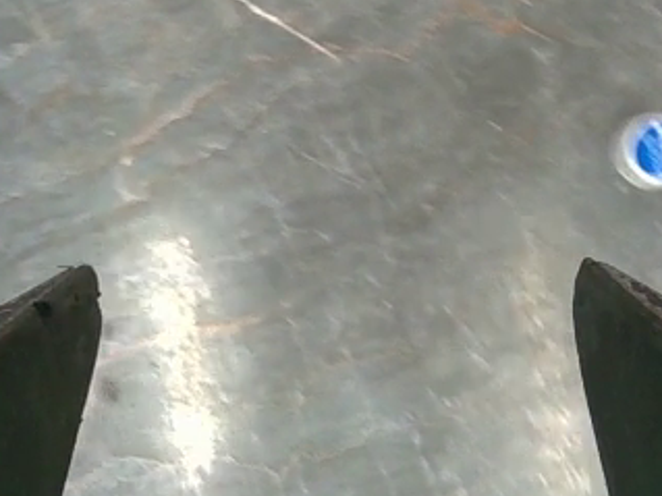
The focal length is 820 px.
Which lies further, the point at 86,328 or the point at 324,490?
the point at 324,490

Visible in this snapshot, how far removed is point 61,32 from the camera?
352 mm

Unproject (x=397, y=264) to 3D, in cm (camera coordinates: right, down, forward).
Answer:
(2.9, 0.7, 35.8)

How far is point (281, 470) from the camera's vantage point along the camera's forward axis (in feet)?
1.18

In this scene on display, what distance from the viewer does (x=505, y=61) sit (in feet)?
1.17

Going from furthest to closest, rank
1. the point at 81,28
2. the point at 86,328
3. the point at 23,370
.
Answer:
the point at 81,28, the point at 86,328, the point at 23,370

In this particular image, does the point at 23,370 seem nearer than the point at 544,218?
Yes

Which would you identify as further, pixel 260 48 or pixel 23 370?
pixel 260 48

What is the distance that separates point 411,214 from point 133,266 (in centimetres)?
12.3

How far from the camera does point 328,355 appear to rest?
0.36m

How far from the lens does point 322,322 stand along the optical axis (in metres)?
0.36

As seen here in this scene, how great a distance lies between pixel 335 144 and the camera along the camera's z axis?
14.01 inches

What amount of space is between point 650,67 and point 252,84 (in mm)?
179

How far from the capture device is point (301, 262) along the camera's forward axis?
1.173 feet

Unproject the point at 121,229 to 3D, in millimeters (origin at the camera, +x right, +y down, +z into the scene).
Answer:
(-91, -9, 356)

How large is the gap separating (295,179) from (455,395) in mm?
118

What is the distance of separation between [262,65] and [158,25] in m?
0.05

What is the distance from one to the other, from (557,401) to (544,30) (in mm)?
165

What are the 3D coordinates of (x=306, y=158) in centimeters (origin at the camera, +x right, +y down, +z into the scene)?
(-1.1, -4.0, 35.6)

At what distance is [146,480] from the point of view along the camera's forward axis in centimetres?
36.0

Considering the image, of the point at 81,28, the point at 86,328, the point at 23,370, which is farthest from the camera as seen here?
the point at 81,28

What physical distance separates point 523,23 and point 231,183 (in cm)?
14.8

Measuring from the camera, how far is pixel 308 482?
1.186 feet
